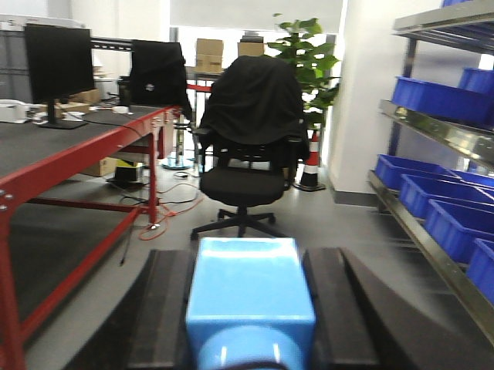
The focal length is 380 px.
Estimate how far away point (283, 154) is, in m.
2.264
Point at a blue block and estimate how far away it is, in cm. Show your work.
Pixel: (251, 311)
Endpoints: (188, 303), (311, 304)
Size in the image = √((311 - 188)² + (304 - 303)²) = 123 px
Physical size ≈ 2.7 cm
Depth = focal length × physical size / size in the image = 380 × 2.7 / 123 = 8.3 cm
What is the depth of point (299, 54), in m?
3.155
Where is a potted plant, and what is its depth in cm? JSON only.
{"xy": [311, 61], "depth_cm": 312.8}
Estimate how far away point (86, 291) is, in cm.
183.7
